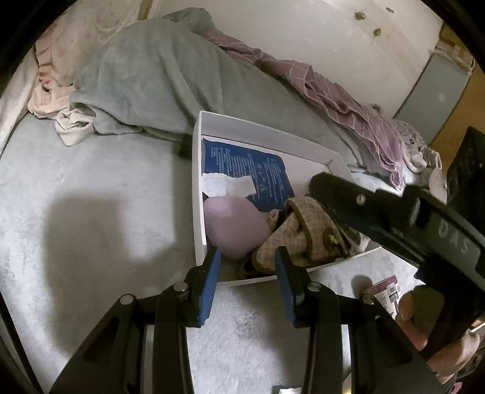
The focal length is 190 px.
Would the lilac cushion @ [236, 227] be narrow enough for fingers opened to 3 cm?
no
Would getting the white box @ [305, 159] to the lilac cushion @ [236, 227] involve moving it closer to the camera or farther from the camera?
closer
Picture-wise, does getting the lilac cushion @ [236, 227] to the white box @ [305, 159] require moving it down or up?
up
